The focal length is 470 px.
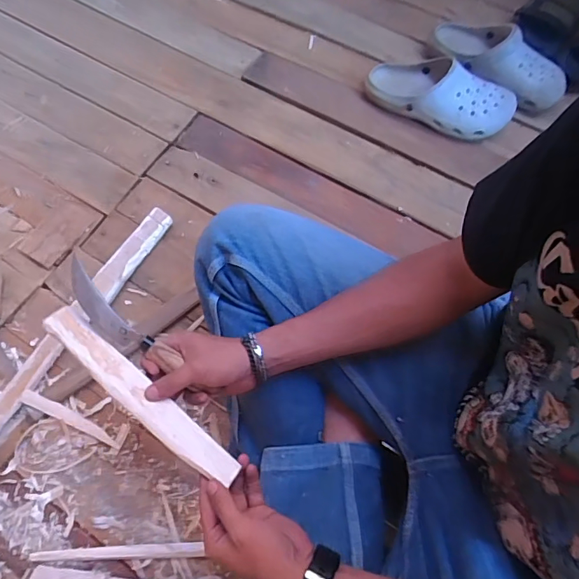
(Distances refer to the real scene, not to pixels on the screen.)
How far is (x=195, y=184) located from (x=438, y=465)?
611mm

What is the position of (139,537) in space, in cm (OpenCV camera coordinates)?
(-20.1, 33.3, 63.0)

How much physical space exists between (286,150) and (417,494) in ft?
2.067

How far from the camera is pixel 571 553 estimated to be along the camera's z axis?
1.182ft

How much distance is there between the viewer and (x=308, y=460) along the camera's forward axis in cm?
54.6

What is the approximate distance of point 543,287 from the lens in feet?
1.141

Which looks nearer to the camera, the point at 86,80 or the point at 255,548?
the point at 255,548

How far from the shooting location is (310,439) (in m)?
0.562

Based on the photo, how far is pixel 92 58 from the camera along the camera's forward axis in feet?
3.271

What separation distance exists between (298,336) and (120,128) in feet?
2.082

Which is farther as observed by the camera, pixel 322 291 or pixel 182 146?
pixel 182 146

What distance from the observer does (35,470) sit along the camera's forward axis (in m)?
0.662

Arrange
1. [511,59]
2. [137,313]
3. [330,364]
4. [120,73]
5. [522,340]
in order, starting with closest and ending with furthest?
1. [522,340]
2. [330,364]
3. [137,313]
4. [511,59]
5. [120,73]

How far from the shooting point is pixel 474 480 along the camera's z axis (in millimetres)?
495

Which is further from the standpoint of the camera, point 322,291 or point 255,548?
point 322,291

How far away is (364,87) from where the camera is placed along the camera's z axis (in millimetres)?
912

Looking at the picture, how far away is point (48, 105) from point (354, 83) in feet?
2.003

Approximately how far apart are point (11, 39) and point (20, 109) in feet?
0.670

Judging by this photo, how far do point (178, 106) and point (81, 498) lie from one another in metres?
0.713

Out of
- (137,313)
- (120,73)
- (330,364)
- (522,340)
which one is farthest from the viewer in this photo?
(120,73)

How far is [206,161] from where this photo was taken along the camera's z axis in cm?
86.8

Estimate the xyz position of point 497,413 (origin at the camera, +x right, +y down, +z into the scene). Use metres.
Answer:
(0.184, 0.110, 0.414)

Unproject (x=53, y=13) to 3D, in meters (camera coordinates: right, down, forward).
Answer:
(-0.522, -0.612, 1.039)
